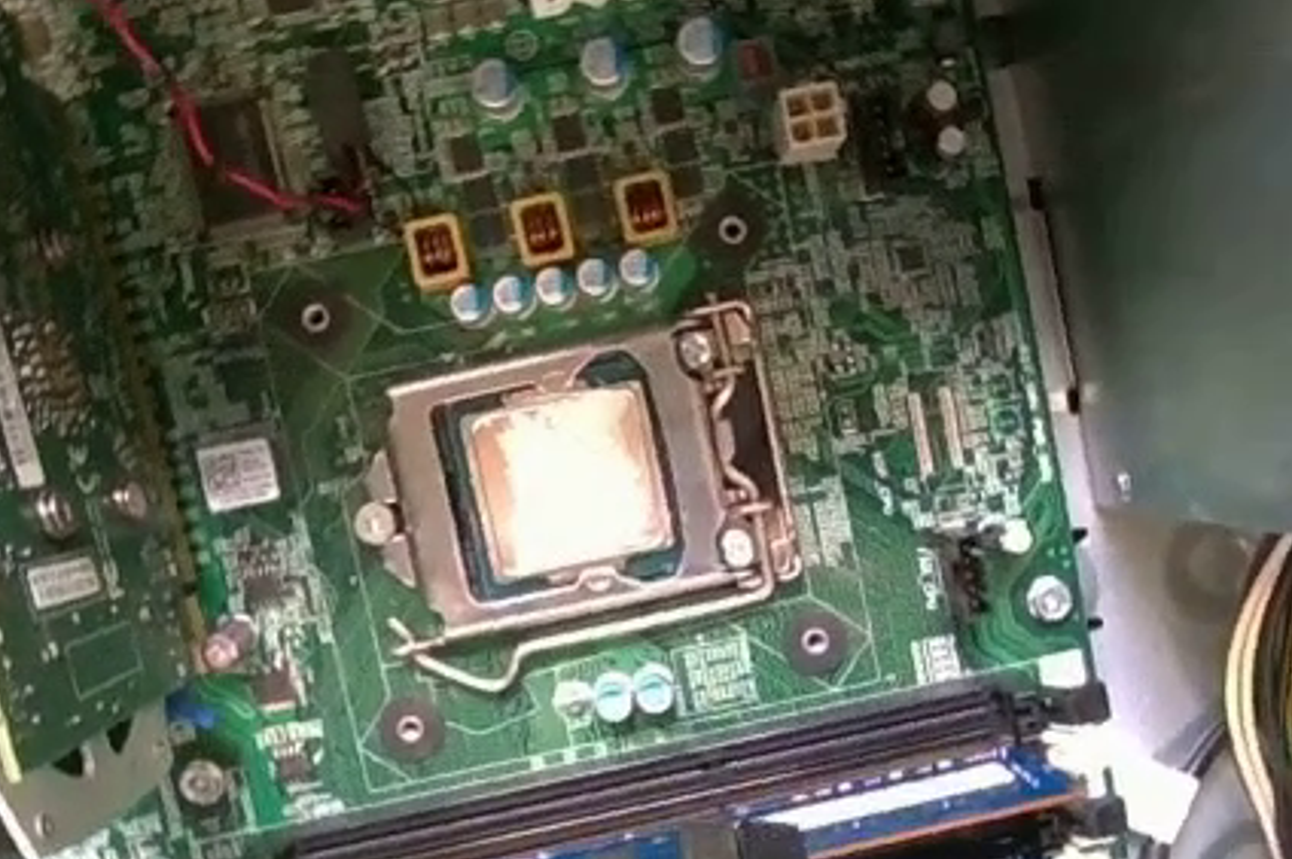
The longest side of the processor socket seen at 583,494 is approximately 72 mm.
